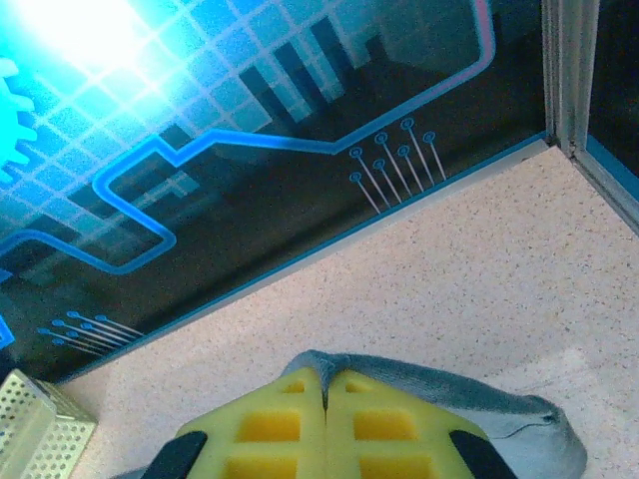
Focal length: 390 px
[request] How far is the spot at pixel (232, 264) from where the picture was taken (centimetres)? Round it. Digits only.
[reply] 63
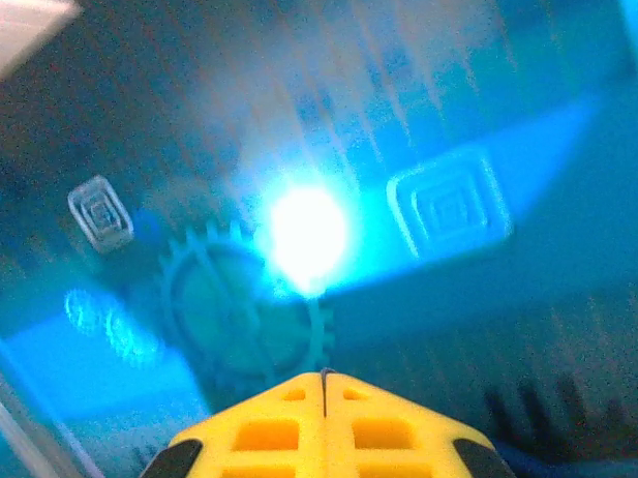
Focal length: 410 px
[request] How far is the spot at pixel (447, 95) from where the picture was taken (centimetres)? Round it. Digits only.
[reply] 40
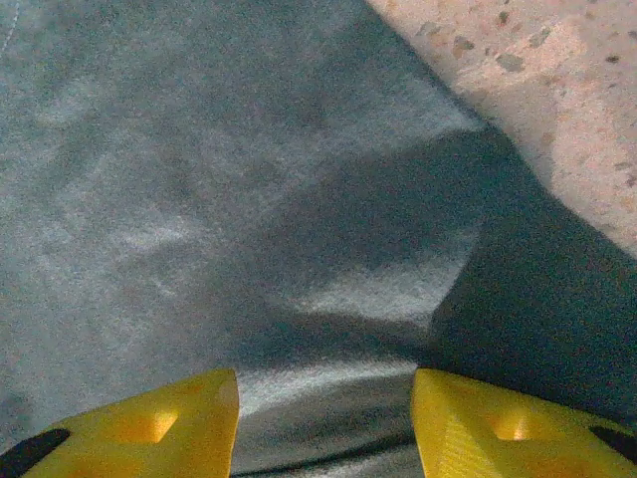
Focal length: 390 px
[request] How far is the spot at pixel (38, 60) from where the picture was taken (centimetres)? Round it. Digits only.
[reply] 11
